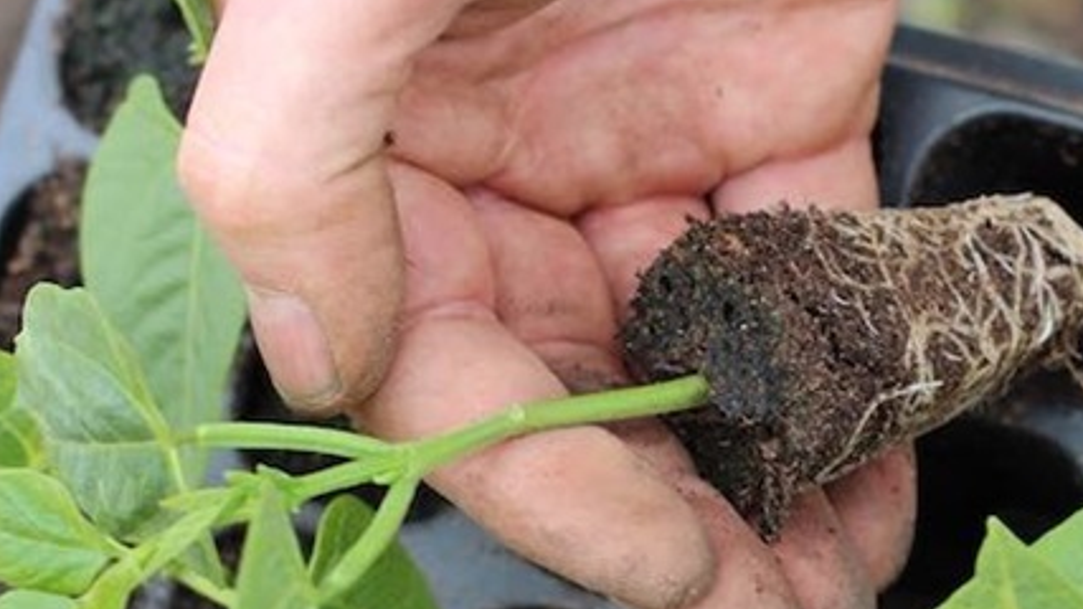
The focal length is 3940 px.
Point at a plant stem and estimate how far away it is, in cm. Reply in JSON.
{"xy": [505, 427], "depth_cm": 42.1}
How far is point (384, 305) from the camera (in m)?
0.43
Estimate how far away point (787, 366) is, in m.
0.44
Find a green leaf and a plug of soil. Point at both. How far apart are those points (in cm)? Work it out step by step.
Green leaf: pixel (161, 265), depth ≈ 45.3 cm
Plug of soil: pixel (861, 328), depth ≈ 45.0 cm
Difference in the image plane ≈ 8.1 cm
Depth difference = 45.3 - 45.0 = 0.3 cm
Straight-line distance = √(difference in the image plane² + depth difference²) = √(8.1² + 0.3²) = 8.1 cm
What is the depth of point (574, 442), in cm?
43.5
